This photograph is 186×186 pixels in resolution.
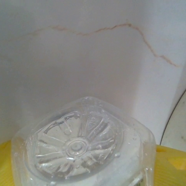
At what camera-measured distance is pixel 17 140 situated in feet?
0.280

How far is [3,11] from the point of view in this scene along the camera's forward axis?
6.7cm

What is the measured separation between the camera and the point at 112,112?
0.395 ft

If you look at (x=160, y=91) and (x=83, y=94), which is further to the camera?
(x=160, y=91)

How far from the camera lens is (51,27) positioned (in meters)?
0.080

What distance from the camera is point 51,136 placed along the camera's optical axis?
0.091m

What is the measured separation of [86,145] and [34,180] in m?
0.032

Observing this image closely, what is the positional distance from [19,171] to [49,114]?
0.039m

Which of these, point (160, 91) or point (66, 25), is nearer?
point (66, 25)

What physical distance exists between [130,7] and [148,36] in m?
0.026

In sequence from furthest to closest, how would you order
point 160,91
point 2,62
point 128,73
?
point 160,91, point 128,73, point 2,62

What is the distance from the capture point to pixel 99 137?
92 millimetres

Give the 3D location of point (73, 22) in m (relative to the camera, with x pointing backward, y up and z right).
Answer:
(-0.084, 0.039, -0.011)

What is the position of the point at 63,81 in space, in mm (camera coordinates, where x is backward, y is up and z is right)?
(-94, 7, -18)

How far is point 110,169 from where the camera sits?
7.7cm

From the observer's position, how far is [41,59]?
83 millimetres

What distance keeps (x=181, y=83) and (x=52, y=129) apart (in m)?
0.132
